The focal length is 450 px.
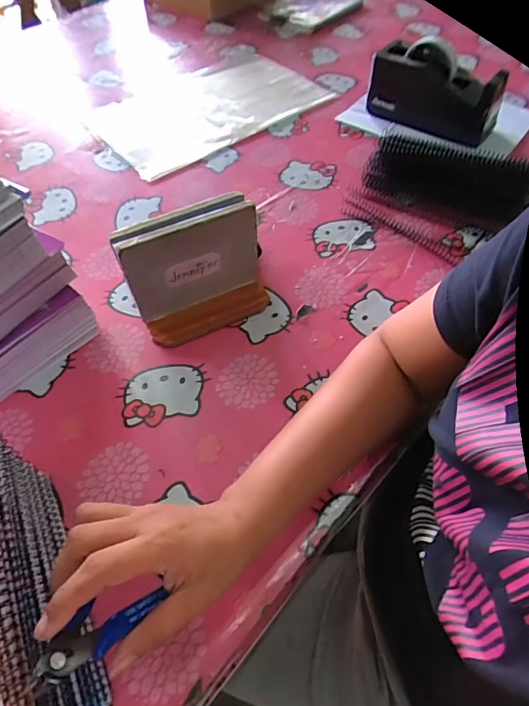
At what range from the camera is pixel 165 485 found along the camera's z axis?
42.1 cm

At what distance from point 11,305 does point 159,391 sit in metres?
0.165

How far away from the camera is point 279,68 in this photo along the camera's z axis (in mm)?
869

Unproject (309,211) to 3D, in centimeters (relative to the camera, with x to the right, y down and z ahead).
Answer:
(6.3, -20.1, 63.4)

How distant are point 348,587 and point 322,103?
77.1 cm

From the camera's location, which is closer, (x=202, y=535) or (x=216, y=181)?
(x=202, y=535)

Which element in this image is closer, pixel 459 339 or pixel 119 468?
pixel 459 339

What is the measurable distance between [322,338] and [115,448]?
250 millimetres

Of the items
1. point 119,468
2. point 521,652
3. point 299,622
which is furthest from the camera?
point 299,622

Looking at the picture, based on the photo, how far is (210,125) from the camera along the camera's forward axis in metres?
0.759

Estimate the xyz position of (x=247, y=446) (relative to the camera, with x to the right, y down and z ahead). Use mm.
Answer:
(-16, 92, 438)

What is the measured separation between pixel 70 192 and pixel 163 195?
143mm

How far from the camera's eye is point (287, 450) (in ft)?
1.135

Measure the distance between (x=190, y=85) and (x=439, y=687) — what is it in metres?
0.972

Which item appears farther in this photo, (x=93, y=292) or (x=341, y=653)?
(x=93, y=292)

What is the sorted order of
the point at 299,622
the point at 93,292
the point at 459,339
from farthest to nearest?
1. the point at 93,292
2. the point at 299,622
3. the point at 459,339

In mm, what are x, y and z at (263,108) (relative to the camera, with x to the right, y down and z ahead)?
(-2, -429, 786)

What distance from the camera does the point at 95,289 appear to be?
563mm

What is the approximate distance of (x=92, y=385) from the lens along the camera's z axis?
48.5 cm

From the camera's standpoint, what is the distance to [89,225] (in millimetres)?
632

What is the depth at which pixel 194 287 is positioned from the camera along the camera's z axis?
0.512 meters

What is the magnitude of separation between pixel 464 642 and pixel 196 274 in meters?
0.399

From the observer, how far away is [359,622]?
1.462ft
